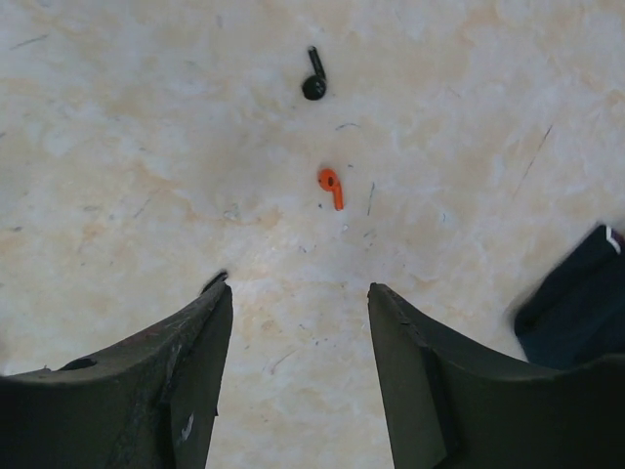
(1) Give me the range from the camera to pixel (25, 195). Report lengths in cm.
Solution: 22.5 cm.
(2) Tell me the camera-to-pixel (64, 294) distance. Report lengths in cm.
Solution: 24.4 cm.
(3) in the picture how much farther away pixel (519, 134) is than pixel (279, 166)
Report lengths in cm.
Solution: 4.4 cm.
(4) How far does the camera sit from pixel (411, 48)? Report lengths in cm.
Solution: 26.5 cm.
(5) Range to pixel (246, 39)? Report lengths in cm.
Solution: 23.6 cm.
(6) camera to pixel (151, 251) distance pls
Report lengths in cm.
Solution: 25.2 cm.
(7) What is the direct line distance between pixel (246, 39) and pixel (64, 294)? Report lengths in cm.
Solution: 19.9 cm.
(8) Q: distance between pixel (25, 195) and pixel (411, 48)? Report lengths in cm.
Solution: 26.5 cm.
